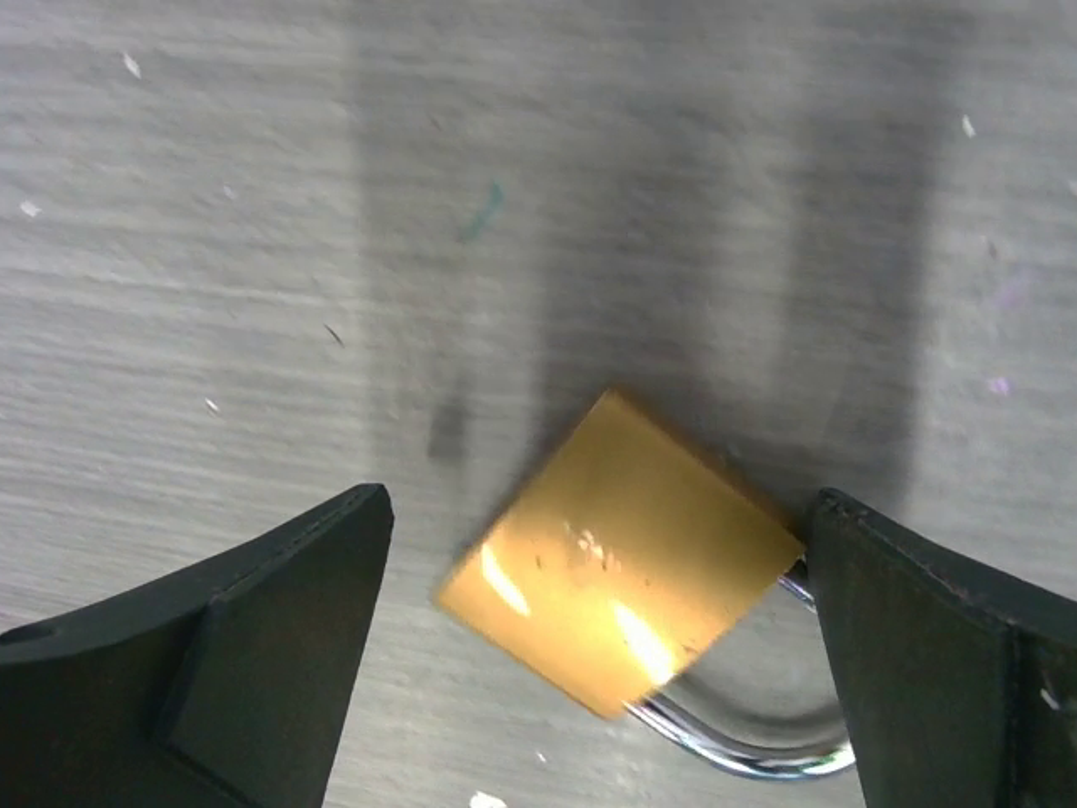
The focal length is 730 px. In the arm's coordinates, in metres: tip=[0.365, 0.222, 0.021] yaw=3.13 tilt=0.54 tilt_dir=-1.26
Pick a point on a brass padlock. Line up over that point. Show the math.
Brass padlock: at (636, 547)
Where the gripper would land: (590, 501)
Gap right in the picture ~ 0.011 m
Gap up in the picture ~ -0.006 m
Picture right, in the arm's axes = (cos(yaw), sin(yaw)) = (cos(3.13), sin(3.13)) = (-1.000, 0.012)
Picture up, in the arm's axes = (-sin(yaw), cos(yaw)) = (-0.012, -1.000)
Move = gap right * picture right + gap up * picture up = 0.011 * (-1.000, 0.012) + (-0.006) * (-0.012, -1.000) = (-0.011, 0.006) m
Target = tip + move = (0.365, 0.222) + (-0.011, 0.006) = (0.354, 0.228) m
Length of the move = sqrt((-0.011)**2 + 0.006**2) = 0.013 m
Already lined up (within 0.02 m)? 0.013 < 0.02, so yes
